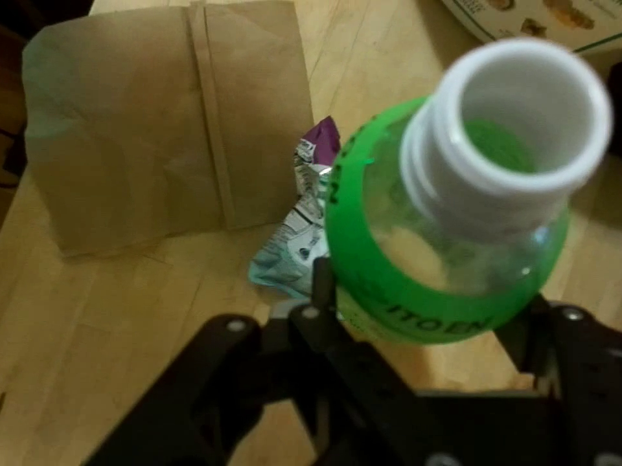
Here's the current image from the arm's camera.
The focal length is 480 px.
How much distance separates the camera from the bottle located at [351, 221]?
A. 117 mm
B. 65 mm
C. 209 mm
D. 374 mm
A. 117 mm
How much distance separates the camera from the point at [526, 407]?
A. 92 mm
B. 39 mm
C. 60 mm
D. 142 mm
A. 92 mm
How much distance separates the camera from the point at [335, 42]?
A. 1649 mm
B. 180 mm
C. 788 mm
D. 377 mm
D. 377 mm
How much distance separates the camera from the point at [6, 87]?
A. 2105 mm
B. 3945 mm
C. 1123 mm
C. 1123 mm
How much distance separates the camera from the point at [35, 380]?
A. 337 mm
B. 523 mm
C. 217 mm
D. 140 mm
A. 337 mm
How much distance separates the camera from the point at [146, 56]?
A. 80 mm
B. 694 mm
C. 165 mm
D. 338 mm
D. 338 mm
